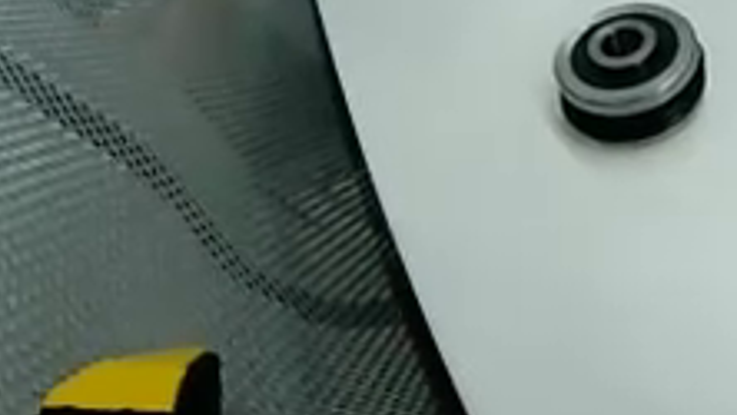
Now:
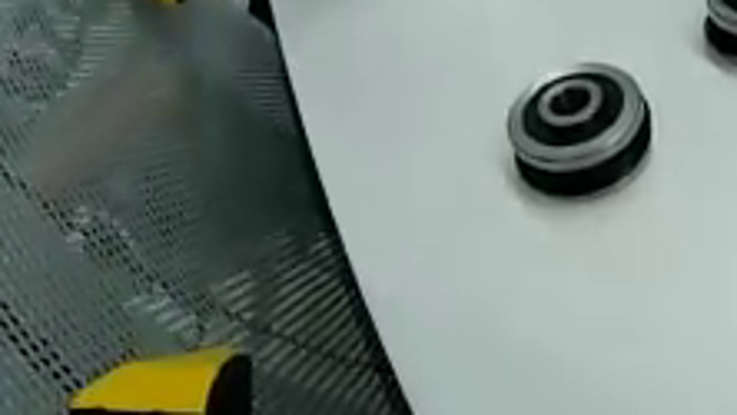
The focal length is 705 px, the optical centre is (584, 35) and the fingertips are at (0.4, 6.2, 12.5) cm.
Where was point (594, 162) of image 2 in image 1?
[644, 108]
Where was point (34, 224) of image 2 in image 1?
[62, 152]
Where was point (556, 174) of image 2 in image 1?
[603, 118]
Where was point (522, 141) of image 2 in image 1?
[570, 81]
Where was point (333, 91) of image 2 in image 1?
[368, 26]
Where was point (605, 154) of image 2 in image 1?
[656, 100]
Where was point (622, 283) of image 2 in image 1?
[665, 238]
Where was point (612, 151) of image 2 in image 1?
[663, 97]
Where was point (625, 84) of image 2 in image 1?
[680, 27]
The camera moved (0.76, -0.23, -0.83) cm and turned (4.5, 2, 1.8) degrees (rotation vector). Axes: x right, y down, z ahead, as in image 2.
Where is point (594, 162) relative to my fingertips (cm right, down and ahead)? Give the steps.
In image 1: (644, 108)
Lens distortion: small
Corrected for the turn = (644, 108) rotated by (-4.5, -2, -1.8) degrees = (623, 163)
Shift in x = 623 - 594 = 29 px
Pixels from centre = 623 - 584 = 39 px
Depth = (focal length * move right - pixels from centre * move ahead) / shift = (705 * 0.76 - 39 * (-0.83)) / 29 = (535.8 - (-32.37)) / 29 = 568.17 / 29 = 19.6 cm
Right of the camera = (x - centre x) * depth / focal length = (594 - 584) * 19.6 / 705 = 0.3 cm
Down from the camera = (y - centre y) * depth / focal length = (162 - 35) * 19.6 / 705 = 3.5 cm
Offset = (right, down, depth) - fingertips = (0.3, 3.5, 19.6) - (0.4, 6.2, 12.5) = (-0.1, -2.7, 7.1) cm
Between the fingers? no
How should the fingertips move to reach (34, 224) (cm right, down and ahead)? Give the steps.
In image 1: (62, 152)
Lens distortion: too large to triangulate
Estimated depth ~ 13.6 cm
Right of the camera ~ -14.2 cm
Down from the camera ~ 4.9 cm
Offset = (right, down, depth) - fingertips = (-14.2, 4.9, 13.6) - (0.4, 6.2, 12.5) = (-14.6, -1.3, 1.1) cm
Between the fingers? no
